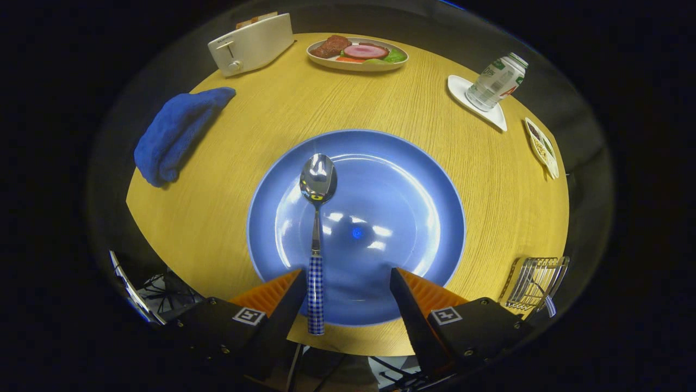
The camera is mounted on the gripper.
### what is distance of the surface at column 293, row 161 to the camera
~158 mm

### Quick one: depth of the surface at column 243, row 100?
~210 mm

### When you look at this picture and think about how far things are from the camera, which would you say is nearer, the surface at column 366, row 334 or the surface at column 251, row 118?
The surface at column 366, row 334

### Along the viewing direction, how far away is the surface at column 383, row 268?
~162 mm

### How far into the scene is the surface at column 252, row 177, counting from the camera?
~183 mm

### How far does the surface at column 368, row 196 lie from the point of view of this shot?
~176 mm

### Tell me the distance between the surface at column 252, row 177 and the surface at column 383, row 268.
~182 mm

